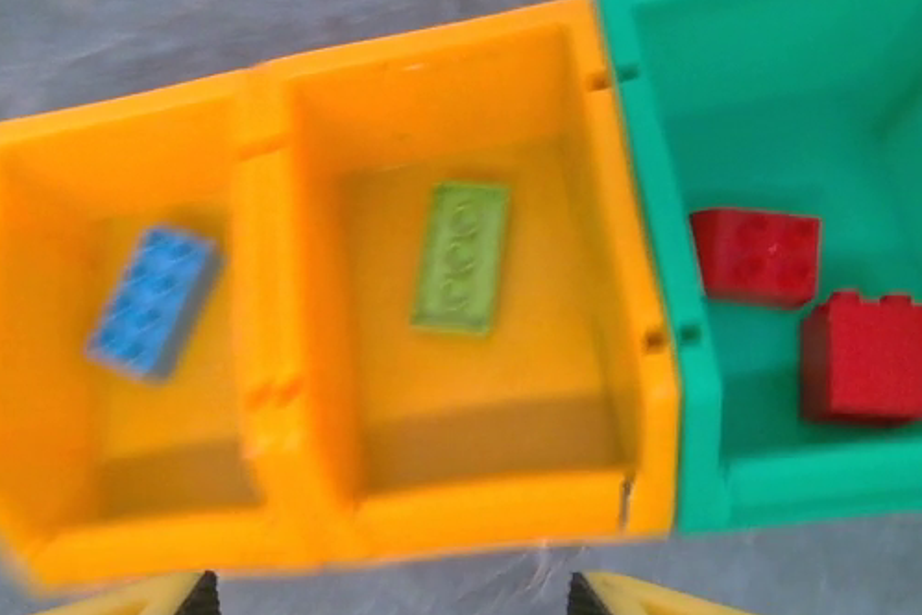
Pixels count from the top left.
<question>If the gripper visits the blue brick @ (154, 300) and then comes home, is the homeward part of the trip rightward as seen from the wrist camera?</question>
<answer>Yes.</answer>
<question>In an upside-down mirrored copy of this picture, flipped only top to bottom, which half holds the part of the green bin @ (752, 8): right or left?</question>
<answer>Right.</answer>
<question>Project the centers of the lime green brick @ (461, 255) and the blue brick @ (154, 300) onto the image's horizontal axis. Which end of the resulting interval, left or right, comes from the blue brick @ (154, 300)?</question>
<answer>Left.</answer>
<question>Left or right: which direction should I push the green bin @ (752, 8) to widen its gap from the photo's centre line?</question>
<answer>Right.</answer>
